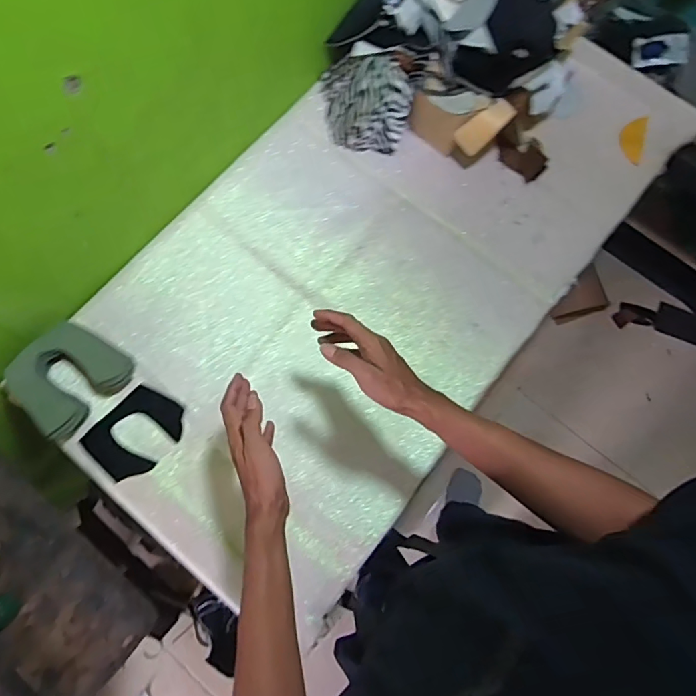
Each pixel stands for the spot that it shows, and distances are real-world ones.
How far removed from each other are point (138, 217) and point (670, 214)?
1.391 m

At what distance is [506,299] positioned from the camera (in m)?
0.875

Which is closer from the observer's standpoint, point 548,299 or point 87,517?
point 548,299

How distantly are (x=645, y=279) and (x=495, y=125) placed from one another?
1.128 meters

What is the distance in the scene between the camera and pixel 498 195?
0.914m

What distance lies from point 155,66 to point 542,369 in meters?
1.377

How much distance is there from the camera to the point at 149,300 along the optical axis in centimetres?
81.3

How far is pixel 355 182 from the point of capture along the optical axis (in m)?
0.906

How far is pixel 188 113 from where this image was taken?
706 mm

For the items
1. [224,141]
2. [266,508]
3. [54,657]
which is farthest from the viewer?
[224,141]

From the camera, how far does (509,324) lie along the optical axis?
862 millimetres

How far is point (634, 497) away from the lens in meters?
0.470

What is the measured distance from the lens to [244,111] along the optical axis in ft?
2.693

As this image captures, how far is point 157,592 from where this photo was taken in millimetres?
1339

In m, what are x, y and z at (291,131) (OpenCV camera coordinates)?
(-0.106, -0.406, 0.911)

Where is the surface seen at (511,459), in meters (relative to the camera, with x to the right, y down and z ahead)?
(0.165, 0.113, 0.516)

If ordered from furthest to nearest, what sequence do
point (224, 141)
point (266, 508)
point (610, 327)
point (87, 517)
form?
1. point (610, 327)
2. point (87, 517)
3. point (224, 141)
4. point (266, 508)

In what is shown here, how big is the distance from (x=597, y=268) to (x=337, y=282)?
1196 mm

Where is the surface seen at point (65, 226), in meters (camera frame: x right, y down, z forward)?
(-0.392, -0.169, 0.664)

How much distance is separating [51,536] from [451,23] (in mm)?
1019

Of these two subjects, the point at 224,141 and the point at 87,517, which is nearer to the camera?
the point at 224,141

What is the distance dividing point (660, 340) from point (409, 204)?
46.46 inches

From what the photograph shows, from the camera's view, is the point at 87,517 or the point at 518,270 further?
the point at 87,517
